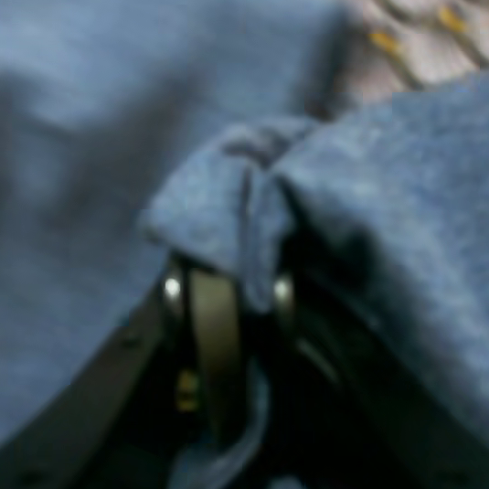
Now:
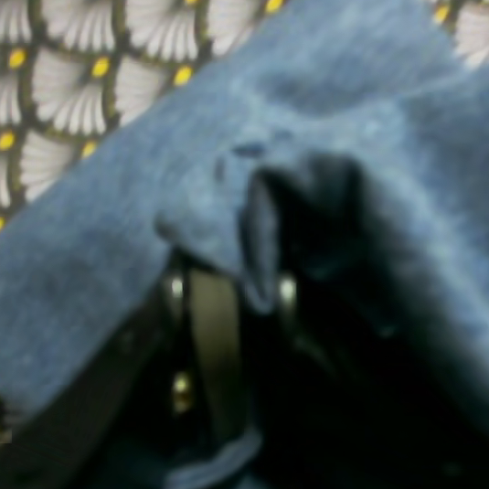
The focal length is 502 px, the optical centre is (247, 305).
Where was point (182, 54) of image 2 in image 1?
out of view
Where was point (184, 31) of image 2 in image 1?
out of view
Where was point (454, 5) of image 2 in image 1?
out of view
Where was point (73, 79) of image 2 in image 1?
out of view
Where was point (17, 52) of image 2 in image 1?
out of view
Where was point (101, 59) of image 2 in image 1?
out of view
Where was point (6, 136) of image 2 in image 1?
out of view
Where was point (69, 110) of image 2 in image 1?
out of view
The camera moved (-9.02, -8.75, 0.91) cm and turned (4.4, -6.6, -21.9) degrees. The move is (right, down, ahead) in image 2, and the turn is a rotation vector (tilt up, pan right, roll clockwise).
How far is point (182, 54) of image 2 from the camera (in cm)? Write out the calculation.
In image 1: out of view, so can't triangulate
Estimated depth ≈ 16.6 cm
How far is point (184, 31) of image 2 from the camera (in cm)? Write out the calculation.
In image 1: out of view, so can't triangulate
Estimated depth ≈ 16.6 cm
